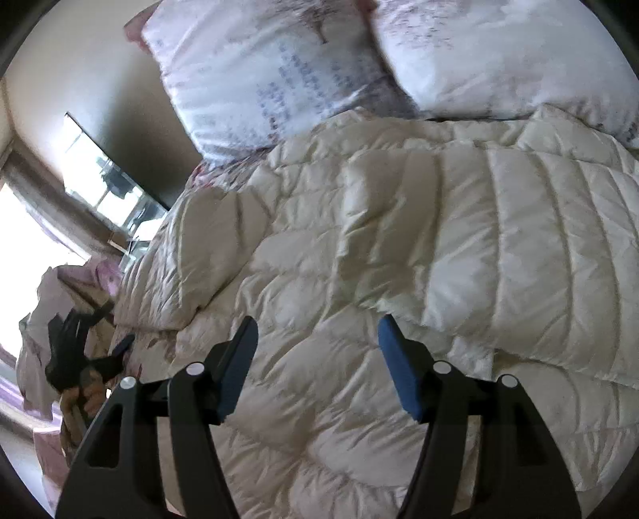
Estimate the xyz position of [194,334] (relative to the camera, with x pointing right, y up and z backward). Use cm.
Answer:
(-11.6, -7.0, -20.6)

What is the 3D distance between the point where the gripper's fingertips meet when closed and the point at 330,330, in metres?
0.023

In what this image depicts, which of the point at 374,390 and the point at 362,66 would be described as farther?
the point at 362,66

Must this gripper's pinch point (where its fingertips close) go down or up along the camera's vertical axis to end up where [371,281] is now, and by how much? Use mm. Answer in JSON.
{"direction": "up", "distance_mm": 24}

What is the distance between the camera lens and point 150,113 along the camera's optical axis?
510mm

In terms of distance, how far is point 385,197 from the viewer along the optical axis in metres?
0.158

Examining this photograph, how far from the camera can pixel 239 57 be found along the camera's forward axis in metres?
0.234

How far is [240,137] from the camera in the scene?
352mm

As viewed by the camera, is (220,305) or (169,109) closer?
(220,305)

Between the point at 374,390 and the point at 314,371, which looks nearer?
the point at 374,390

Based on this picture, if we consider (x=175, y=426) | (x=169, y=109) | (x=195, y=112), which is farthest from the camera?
(x=169, y=109)

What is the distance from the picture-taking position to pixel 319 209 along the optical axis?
8.35 inches

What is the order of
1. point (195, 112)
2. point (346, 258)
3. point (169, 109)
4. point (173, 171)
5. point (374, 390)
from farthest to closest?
1. point (173, 171)
2. point (169, 109)
3. point (195, 112)
4. point (346, 258)
5. point (374, 390)

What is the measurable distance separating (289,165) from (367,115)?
103 millimetres

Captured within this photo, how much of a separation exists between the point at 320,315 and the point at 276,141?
0.285 metres

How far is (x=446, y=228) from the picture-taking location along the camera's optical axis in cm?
15.0

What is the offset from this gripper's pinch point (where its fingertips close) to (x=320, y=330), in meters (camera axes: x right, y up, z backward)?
(0.001, -0.008, -0.024)

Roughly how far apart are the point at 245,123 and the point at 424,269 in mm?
338

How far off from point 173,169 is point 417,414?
34.99 inches

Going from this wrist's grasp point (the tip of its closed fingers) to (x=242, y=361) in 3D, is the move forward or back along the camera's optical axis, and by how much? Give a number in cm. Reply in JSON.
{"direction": "back", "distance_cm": 3.8}

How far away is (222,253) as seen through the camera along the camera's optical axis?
235mm

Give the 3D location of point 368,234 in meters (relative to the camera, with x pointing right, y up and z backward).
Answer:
(0.033, 0.017, -0.158)

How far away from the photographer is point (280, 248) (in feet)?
0.701

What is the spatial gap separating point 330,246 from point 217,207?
6.60 inches

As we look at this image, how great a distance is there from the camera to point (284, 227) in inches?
8.95

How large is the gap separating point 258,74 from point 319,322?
314 millimetres

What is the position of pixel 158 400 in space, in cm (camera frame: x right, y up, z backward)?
(-5.4, -4.7, -6.1)
